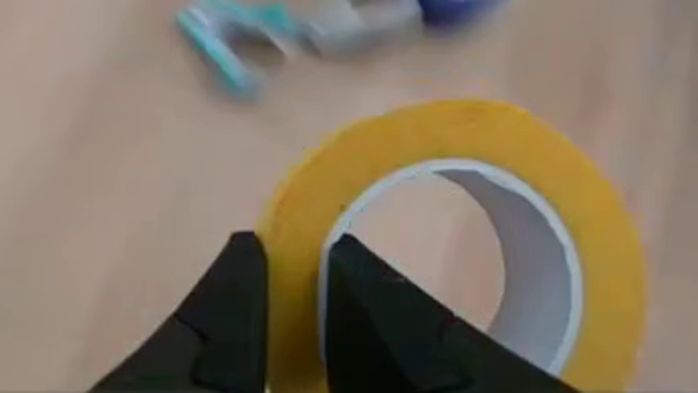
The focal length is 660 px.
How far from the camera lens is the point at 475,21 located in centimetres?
35.1

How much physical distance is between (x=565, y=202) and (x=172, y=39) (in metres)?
0.232

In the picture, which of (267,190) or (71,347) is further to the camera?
(267,190)

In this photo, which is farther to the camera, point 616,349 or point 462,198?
point 462,198

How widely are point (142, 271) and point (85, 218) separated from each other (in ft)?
0.114

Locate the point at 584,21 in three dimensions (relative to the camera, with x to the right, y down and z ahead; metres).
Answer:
(0.122, -0.094, 0.367)

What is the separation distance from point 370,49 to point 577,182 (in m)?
0.220

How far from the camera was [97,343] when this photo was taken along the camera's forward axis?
272mm

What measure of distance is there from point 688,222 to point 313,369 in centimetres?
30.4

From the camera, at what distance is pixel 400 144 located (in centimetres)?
11.9

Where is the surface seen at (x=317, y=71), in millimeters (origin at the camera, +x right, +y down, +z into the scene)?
(-16, -62, 323)

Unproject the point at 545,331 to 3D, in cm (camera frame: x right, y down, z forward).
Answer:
(3.5, 2.4, 12.8)

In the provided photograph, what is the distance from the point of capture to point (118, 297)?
27.8cm

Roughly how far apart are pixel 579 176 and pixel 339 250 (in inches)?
2.06

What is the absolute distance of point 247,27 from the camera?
0.987ft

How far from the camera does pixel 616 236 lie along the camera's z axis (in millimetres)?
129

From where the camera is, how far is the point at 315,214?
0.369ft

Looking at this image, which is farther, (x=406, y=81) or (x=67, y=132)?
(x=406, y=81)

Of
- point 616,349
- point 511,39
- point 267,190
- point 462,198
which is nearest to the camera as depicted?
point 616,349

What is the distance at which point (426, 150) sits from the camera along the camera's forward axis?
4.74 inches

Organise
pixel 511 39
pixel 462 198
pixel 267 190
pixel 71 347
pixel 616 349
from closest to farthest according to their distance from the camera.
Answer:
pixel 616 349
pixel 71 347
pixel 267 190
pixel 462 198
pixel 511 39

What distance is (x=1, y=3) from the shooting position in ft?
0.944

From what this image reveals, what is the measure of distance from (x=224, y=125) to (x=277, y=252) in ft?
0.683
